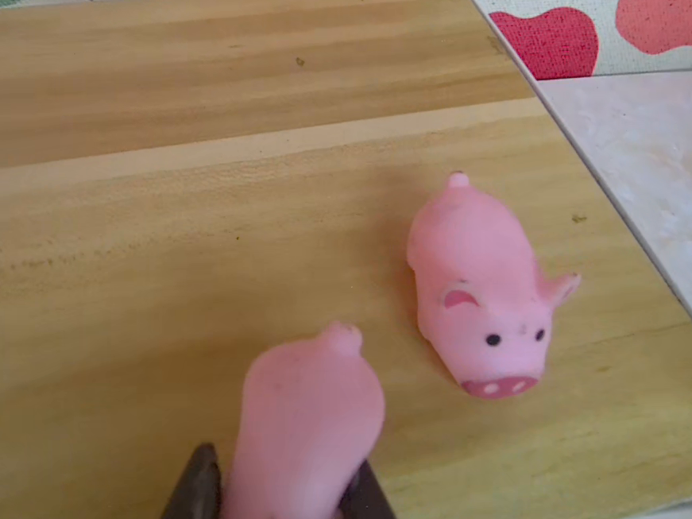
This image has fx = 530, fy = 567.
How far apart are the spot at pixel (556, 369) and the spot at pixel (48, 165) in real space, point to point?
approx 6.1 inches

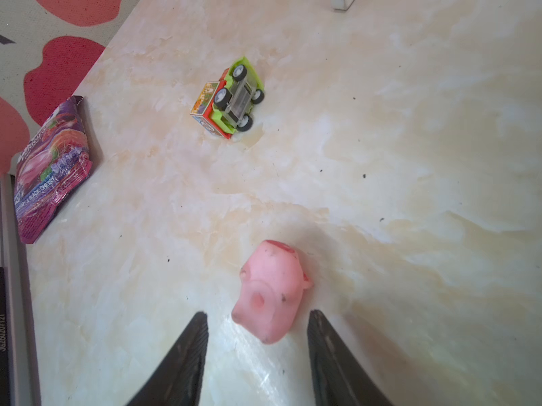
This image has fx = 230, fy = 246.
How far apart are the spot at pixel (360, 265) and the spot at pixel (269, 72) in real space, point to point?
approx 5.9 inches

